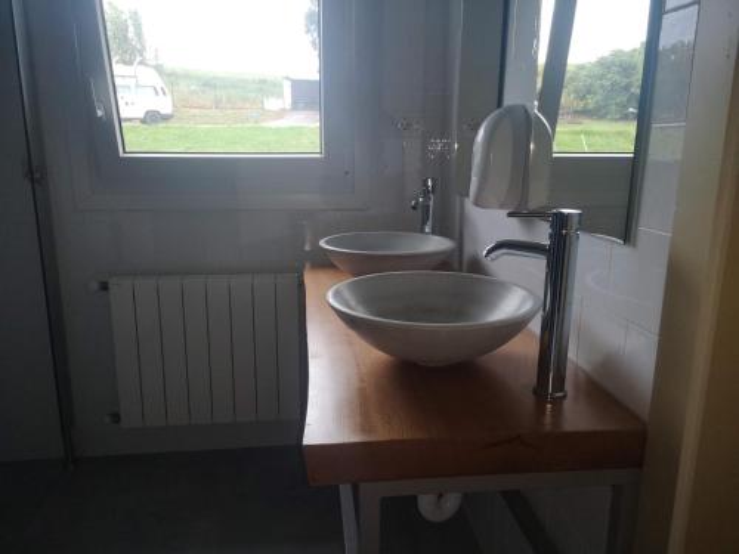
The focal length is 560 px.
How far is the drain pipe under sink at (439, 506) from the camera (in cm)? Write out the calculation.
Edges: (417, 506), (461, 503)
Actual size ≈ 10.7 cm
Size in pixels = √((461 − 417)² + (506 − 503)²) = 44 px
Depth = focal length × actual size / size in pixels = 560 × 10.7 / 44 = 136.2 cm
